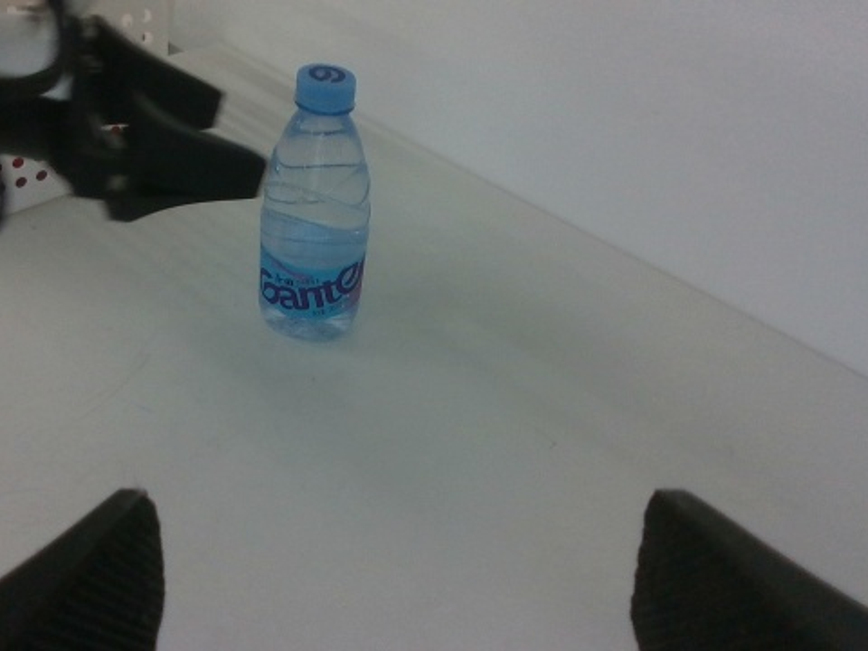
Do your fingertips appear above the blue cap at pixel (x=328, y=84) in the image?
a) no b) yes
a
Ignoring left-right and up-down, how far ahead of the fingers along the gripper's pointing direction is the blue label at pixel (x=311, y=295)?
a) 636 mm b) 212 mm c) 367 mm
c
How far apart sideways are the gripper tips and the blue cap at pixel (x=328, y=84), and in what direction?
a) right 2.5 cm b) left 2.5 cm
b
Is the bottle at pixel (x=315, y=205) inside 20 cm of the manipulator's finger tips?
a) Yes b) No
b
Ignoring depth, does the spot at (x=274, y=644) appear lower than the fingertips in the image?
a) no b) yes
b
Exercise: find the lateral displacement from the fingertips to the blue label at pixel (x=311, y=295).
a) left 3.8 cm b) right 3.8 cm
a
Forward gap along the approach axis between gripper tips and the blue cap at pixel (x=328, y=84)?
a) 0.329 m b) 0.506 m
a
